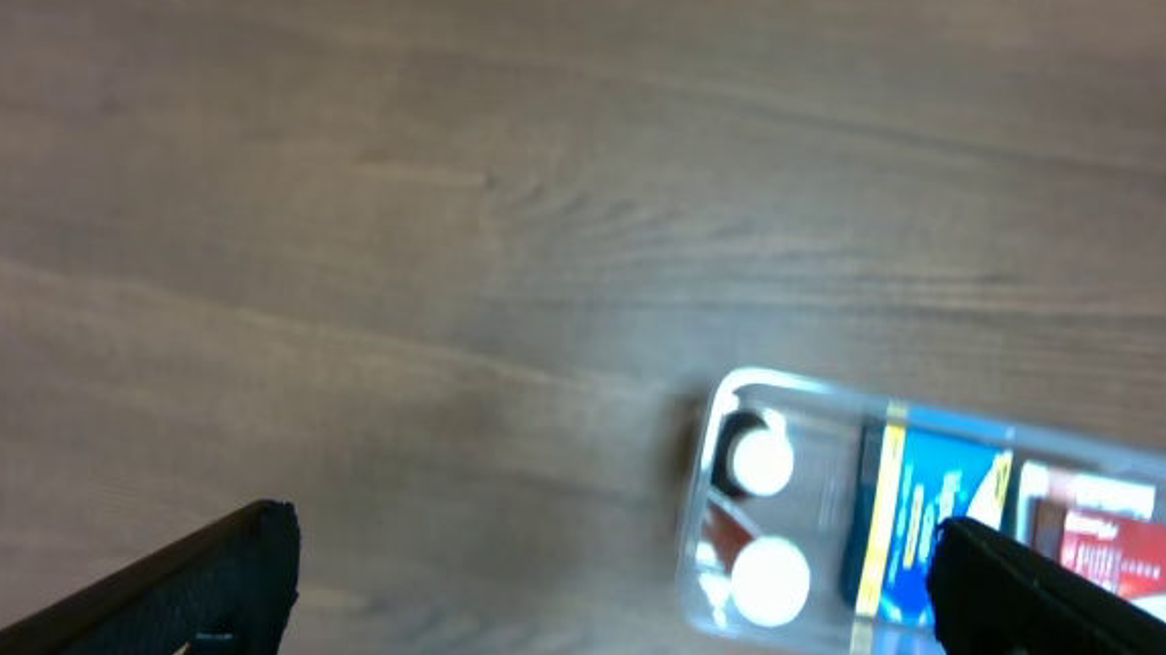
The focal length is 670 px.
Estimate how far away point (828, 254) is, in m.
0.457
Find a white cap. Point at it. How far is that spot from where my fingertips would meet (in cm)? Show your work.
Where the fingertips would meet: pixel (606, 540), depth ≈ 9.5 cm
White cap: pixel (769, 570), depth ≈ 28.9 cm
Ahead = object depth - fingertip depth = 28.9 - 9.5 = 19.4 cm
Right of the fingertips ≈ 6.9 cm
Down from the fingertips ≈ 8.2 cm
Distance = √(ahead² + right² + down²) = √(19.4² + 6.9² + 8.2²) = 22.2 cm
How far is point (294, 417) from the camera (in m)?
0.424
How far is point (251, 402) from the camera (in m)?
0.425
